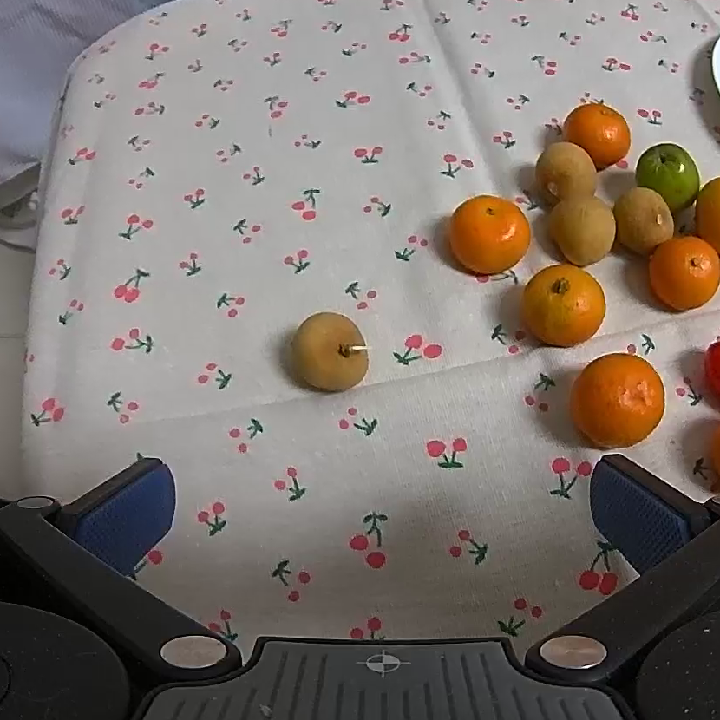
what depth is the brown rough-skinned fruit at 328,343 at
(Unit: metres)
0.227

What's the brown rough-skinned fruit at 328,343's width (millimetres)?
27

